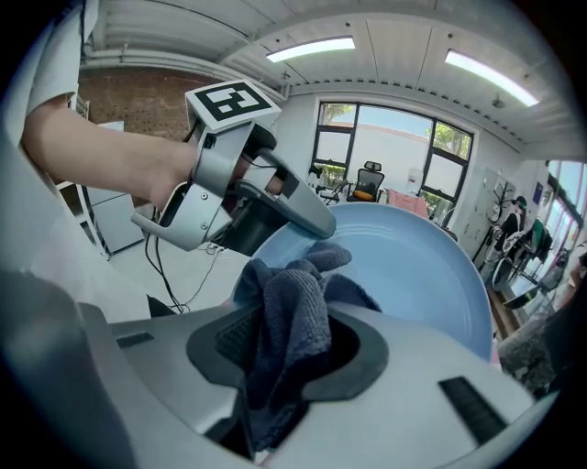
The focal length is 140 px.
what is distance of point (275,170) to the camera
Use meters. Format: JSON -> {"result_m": 0.110}
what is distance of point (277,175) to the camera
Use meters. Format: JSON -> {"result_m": 0.116}
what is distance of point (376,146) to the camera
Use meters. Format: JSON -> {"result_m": 2.382}
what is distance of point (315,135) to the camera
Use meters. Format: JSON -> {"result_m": 2.883}
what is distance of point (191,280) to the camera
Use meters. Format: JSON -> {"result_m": 1.344}
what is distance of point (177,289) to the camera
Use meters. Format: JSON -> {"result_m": 1.261}
